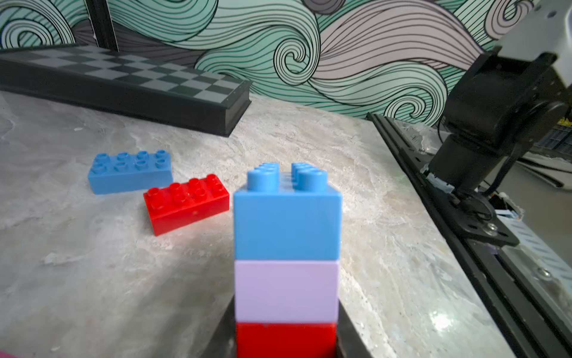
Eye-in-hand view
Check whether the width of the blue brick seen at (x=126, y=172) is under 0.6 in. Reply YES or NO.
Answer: NO
